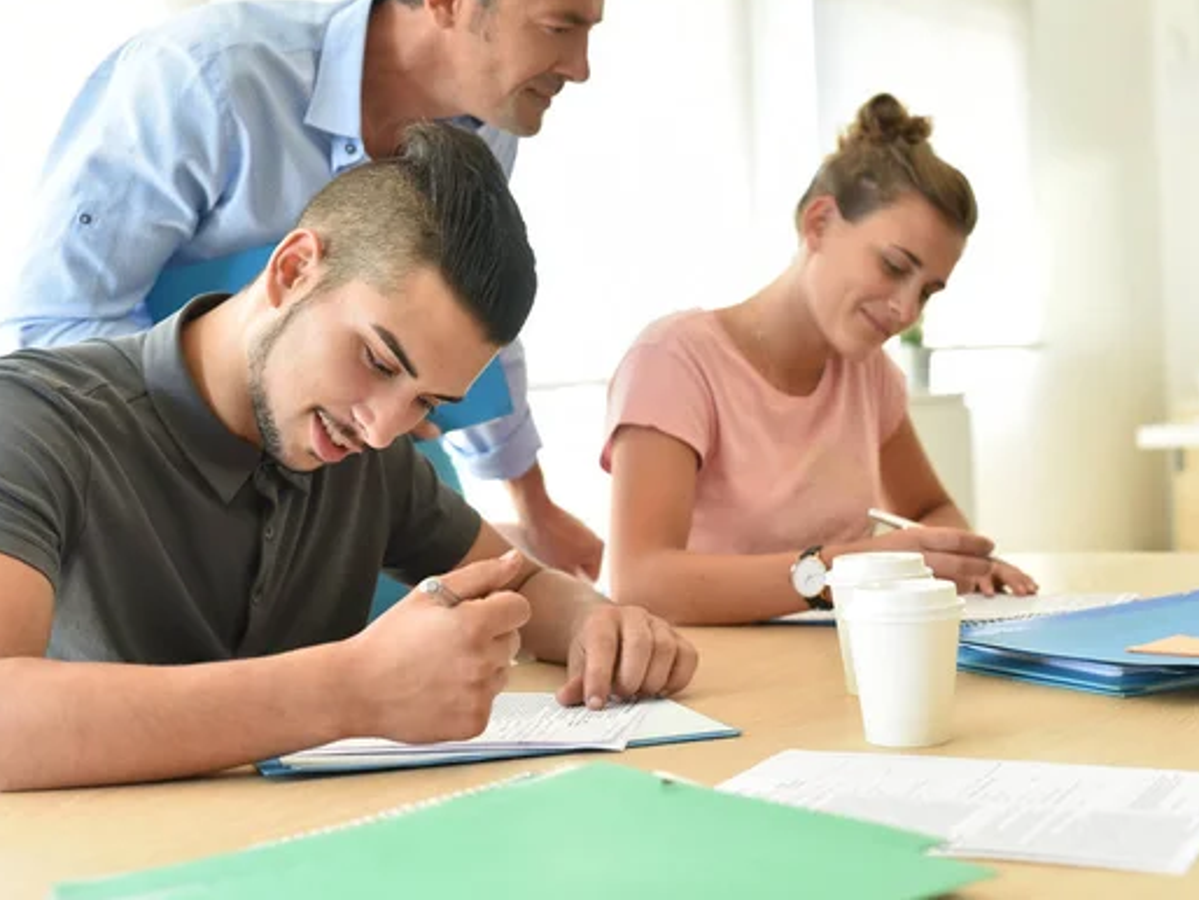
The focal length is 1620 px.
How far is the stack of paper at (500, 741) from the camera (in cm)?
111.8
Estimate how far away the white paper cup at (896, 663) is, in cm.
109.1
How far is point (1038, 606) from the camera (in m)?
1.704
